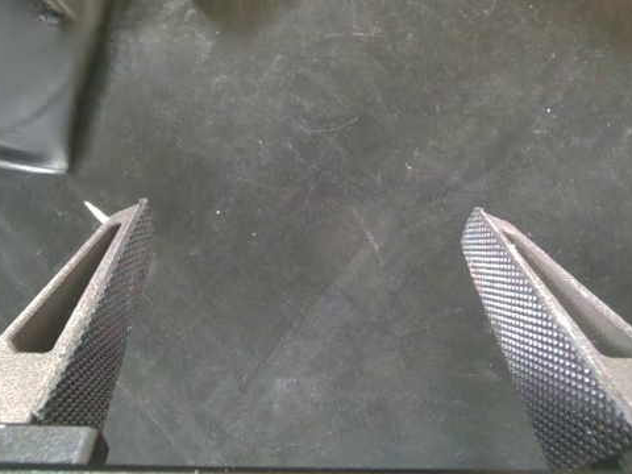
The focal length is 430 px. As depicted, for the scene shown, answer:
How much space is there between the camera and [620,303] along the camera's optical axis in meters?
0.217

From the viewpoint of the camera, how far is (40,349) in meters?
0.085

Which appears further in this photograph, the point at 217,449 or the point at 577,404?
the point at 217,449

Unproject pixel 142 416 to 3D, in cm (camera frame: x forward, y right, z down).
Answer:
(22.5, -9.5, 9.9)

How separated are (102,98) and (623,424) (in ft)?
0.919

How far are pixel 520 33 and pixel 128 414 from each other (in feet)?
0.973

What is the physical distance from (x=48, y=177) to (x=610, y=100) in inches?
12.42

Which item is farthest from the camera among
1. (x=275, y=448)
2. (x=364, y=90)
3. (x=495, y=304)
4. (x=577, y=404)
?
(x=364, y=90)

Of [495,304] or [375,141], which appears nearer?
[495,304]

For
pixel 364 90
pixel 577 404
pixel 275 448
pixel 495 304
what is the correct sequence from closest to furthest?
1. pixel 577 404
2. pixel 495 304
3. pixel 275 448
4. pixel 364 90

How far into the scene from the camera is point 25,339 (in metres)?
0.083

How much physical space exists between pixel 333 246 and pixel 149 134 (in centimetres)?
12.8

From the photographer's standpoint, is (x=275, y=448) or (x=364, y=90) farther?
(x=364, y=90)

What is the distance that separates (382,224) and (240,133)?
0.311 feet

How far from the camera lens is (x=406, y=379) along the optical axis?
0.720ft

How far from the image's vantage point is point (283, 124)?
0.792 ft

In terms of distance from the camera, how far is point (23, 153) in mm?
251

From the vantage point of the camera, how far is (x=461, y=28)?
0.793 feet

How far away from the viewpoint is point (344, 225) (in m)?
0.232

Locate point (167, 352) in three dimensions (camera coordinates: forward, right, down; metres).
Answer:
(0.229, -0.082, 0.064)

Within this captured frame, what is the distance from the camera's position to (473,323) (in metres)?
0.221

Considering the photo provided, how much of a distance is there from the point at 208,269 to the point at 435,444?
146mm

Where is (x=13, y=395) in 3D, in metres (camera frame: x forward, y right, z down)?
(0.071, -0.054, 0.028)
